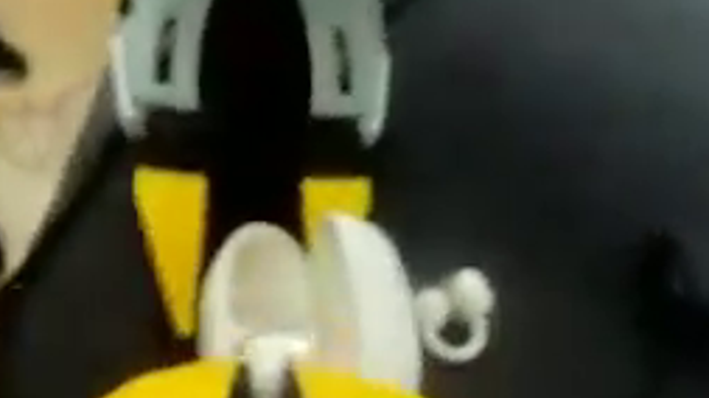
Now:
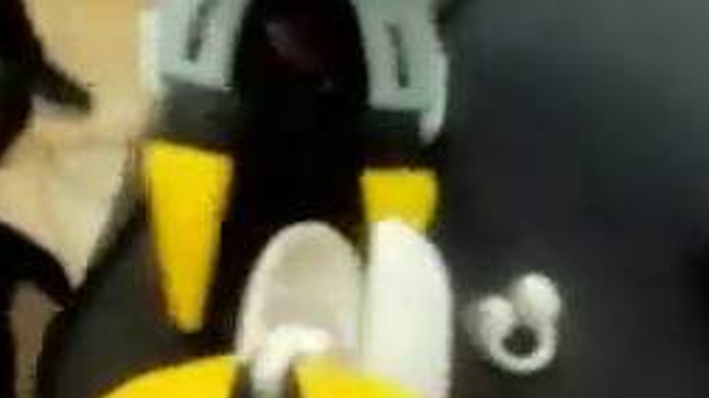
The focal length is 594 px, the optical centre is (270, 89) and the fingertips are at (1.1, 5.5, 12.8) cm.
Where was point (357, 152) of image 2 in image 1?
[300, 157]
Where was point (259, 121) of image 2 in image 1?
[211, 124]
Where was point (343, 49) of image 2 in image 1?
[290, 55]
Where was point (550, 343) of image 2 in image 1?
[482, 334]
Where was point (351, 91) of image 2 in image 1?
[297, 96]
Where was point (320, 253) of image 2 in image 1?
[271, 254]
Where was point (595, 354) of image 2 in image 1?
[526, 347]
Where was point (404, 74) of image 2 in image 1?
[347, 80]
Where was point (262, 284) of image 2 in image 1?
[220, 283]
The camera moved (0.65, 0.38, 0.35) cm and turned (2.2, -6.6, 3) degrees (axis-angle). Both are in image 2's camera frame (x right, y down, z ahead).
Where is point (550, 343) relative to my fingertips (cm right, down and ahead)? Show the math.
Same point in image 1: (482, 334)
Lens distortion: too large to triangulate
Estimated depth ≈ 15.5 cm
Right of the camera ≈ 8.6 cm
Down from the camera ≈ 7.8 cm
From the fingertips = (right, down, depth) − fingertips = (8.6, 7.8, 15.5) − (1.1, 5.5, 12.8) = (7.5, 2.3, 2.7) cm
Between the fingers? no
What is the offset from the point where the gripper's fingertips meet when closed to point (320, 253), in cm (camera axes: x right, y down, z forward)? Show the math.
Same point in image 1: (271, 254)
Lens distortion: too large to triangulate
Estimated depth ≈ 15.1 cm
Right of the camera = (x − centre x) × depth ÷ focal length = (320 − 270) × 15.1 ÷ 594 = 1.3 cm
Down from the camera = (y − centre y) × depth ÷ focal length = (253 − 89) × 15.1 ÷ 594 = 4.2 cm
From the fingertips = (right, down, depth) − fingertips = (1.3, 4.2, 15.1) − (1.1, 5.5, 12.8) = (0.2, -1.3, 2.3) cm
Between the fingers? no
